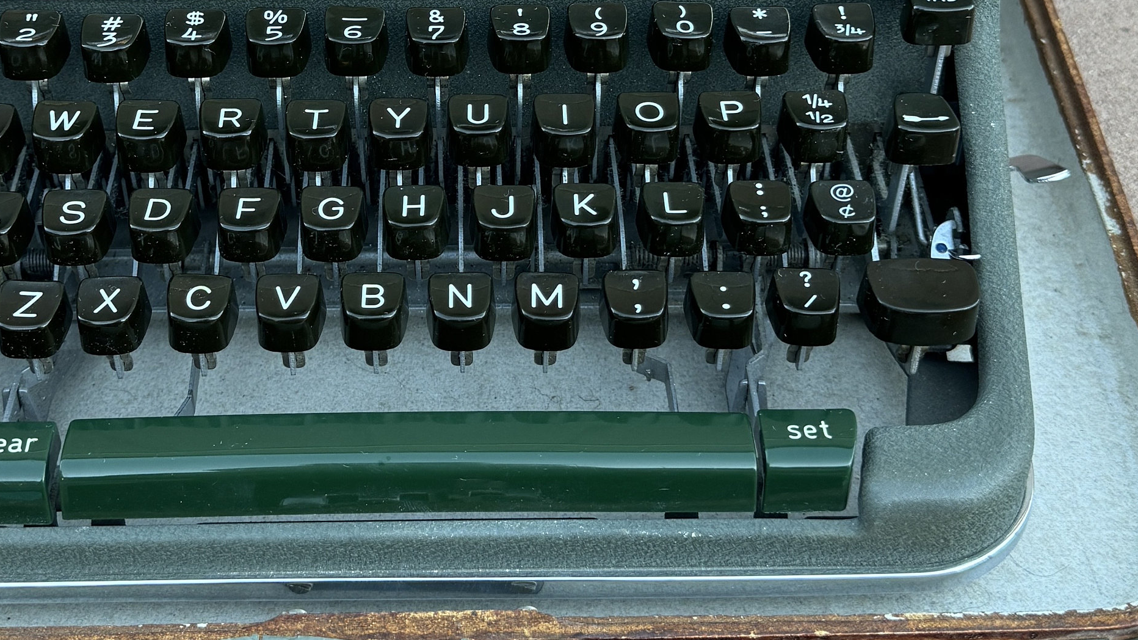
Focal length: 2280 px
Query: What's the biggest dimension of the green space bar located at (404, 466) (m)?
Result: 0.157 metres
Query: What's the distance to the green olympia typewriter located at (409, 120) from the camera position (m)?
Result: 0.533 metres
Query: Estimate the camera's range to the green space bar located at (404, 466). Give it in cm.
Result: 51.2 centimetres
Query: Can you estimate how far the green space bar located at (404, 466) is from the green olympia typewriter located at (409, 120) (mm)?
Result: 80 millimetres
